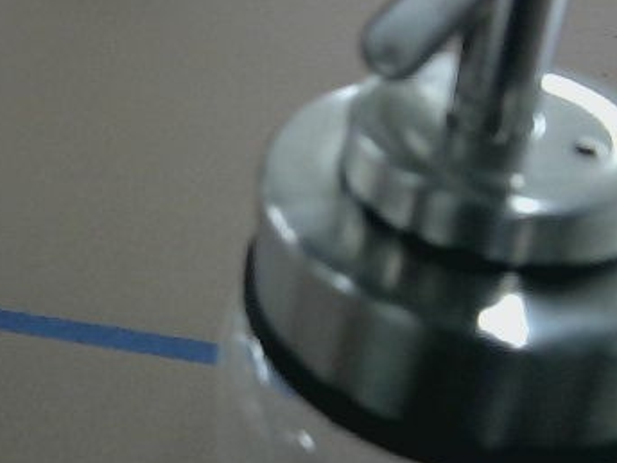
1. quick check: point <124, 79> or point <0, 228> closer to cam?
point <0, 228>
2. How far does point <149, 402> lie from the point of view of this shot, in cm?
27.1
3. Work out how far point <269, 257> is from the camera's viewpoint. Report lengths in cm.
15.2
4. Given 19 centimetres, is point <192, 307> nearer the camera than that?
No.
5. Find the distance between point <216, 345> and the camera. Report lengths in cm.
29.3
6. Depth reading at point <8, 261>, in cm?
32.0
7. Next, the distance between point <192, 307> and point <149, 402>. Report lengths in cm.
4.8
